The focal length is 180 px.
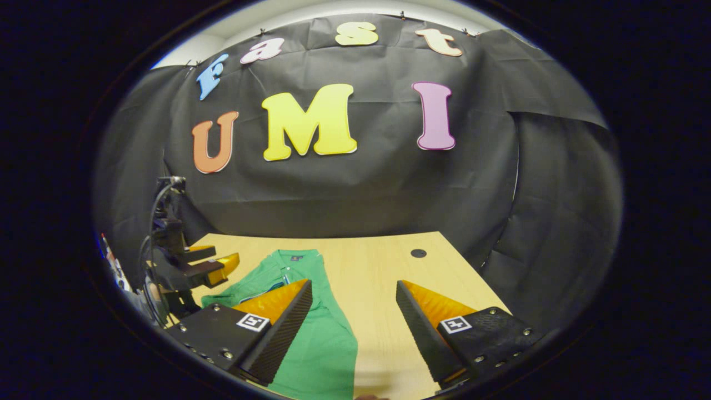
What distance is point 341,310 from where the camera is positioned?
0.34 metres

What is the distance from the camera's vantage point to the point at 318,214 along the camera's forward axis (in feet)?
2.14

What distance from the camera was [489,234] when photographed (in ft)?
2.16

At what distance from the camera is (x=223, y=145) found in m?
0.57

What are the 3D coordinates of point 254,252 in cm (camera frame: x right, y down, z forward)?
(-38.6, 20.2, 56.7)

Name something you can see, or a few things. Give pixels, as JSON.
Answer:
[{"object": "table", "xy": [392, 296]}]

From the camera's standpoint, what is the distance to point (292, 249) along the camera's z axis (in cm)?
59.6

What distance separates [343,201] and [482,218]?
599 millimetres

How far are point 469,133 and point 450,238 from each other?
19.46 inches

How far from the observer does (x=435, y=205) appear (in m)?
0.64

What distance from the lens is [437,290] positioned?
0.37 meters

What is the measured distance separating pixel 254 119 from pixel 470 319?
830 millimetres

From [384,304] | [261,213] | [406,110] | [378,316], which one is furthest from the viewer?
[261,213]

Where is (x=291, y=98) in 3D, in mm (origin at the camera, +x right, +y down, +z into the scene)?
(-250, -464, 535)

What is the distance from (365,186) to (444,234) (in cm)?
39.9

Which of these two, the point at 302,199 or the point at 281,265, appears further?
the point at 302,199

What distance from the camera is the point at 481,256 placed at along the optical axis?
71.6cm

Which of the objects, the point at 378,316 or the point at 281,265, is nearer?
the point at 378,316
